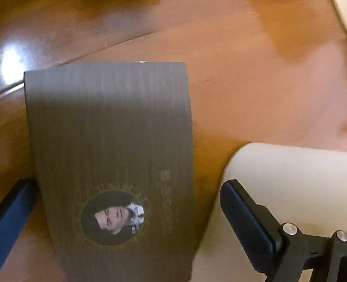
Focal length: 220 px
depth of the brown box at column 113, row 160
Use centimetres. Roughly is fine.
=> 9 cm
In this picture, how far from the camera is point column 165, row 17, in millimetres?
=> 116 mm
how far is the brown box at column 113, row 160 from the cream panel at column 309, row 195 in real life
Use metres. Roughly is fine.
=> 0.10 m
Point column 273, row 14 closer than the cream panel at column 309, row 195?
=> no
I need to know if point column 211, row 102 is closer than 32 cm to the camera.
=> yes
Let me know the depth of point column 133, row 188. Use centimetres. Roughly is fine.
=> 10 cm
